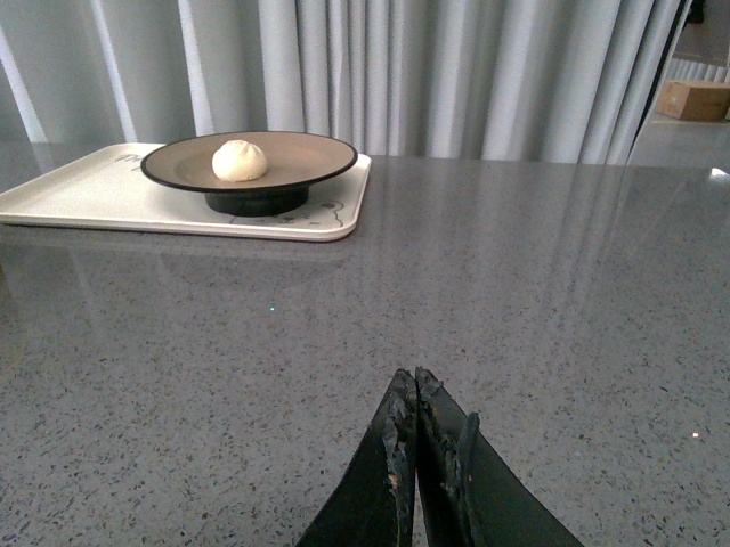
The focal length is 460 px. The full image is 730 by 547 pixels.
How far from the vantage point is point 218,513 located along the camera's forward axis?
0.194 m

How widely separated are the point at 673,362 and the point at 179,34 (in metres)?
0.703

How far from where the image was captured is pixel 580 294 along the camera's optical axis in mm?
359

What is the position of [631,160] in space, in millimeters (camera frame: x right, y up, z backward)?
(407, 183, -690)

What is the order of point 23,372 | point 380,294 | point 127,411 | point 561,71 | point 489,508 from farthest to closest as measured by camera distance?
point 561,71
point 380,294
point 23,372
point 127,411
point 489,508

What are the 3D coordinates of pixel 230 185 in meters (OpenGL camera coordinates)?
(-0.143, 0.100, -0.483)

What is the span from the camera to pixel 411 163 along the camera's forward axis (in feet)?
2.180

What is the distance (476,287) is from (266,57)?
0.478m

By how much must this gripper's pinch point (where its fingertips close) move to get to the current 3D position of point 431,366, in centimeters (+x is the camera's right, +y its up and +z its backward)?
(3.3, -3.1, -18.0)

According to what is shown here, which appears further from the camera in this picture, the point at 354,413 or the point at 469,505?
the point at 354,413

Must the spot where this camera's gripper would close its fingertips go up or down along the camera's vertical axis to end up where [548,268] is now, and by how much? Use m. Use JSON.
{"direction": "up", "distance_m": 0.032}

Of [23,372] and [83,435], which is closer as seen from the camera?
[83,435]

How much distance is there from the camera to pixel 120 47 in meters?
0.637

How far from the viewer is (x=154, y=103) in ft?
2.287

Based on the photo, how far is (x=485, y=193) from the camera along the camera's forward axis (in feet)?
1.854

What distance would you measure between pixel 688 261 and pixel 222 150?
47.1cm

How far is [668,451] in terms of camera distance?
0.227 meters

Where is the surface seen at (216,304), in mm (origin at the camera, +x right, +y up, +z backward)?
(-110, -19, -335)

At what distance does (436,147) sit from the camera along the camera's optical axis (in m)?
0.711

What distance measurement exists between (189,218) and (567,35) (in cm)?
56.5

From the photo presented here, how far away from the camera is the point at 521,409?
0.251 meters

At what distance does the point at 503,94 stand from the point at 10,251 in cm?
63.1

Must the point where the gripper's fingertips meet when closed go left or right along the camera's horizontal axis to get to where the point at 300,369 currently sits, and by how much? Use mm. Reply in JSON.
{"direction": "left", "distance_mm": 47}

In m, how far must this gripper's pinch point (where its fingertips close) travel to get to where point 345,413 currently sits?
0.155

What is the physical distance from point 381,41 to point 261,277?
414 mm

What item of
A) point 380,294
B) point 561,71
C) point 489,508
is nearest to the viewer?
point 489,508

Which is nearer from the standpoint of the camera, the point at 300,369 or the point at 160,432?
the point at 160,432
